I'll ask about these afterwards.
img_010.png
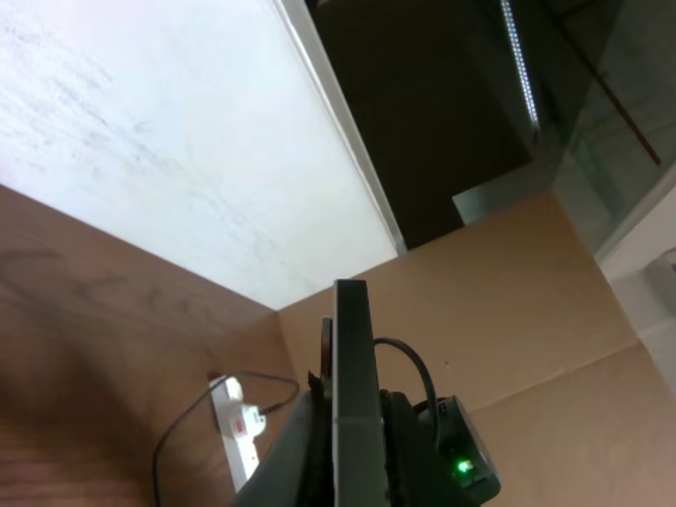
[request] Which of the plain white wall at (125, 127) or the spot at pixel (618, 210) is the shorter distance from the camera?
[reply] The plain white wall at (125, 127).
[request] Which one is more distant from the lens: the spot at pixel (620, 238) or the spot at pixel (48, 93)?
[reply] The spot at pixel (620, 238).
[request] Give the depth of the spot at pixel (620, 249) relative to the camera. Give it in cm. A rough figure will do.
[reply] About 242 cm.
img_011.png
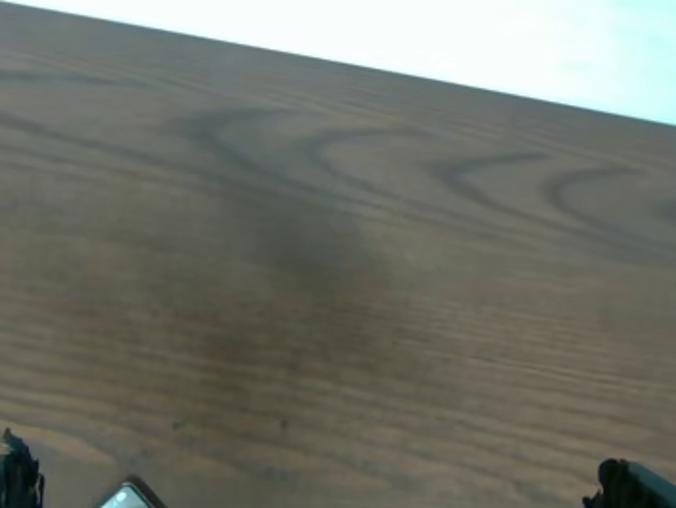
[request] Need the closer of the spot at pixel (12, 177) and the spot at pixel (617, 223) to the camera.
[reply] The spot at pixel (12, 177).
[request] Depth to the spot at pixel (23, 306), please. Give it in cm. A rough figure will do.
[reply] About 38 cm.
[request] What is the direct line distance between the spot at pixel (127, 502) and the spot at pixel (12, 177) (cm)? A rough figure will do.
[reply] About 24 cm.
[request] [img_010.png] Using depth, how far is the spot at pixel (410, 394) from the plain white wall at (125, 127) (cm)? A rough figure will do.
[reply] About 79 cm.
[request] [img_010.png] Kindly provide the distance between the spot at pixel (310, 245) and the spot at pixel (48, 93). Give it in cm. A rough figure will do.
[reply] About 57 cm.
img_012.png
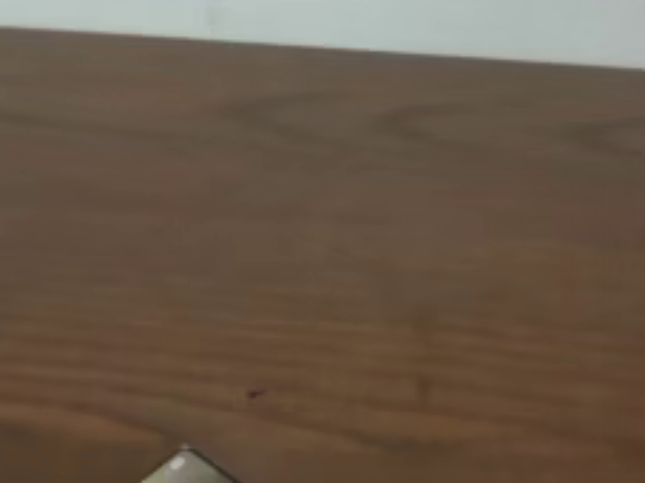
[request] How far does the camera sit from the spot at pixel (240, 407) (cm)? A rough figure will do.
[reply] About 34 cm.
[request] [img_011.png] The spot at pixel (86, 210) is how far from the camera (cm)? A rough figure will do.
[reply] About 43 cm.
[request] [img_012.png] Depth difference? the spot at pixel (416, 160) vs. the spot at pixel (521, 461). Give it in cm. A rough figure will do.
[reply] About 17 cm.
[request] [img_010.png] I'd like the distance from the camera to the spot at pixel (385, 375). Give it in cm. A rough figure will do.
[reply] About 104 cm.
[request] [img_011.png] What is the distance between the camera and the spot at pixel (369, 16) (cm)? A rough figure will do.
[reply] About 51 cm.
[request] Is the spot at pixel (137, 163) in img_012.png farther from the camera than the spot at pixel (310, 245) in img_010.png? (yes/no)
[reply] No.
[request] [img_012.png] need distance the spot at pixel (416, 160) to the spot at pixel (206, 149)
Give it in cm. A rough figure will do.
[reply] About 11 cm.
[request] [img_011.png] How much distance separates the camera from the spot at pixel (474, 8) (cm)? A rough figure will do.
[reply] About 50 cm.
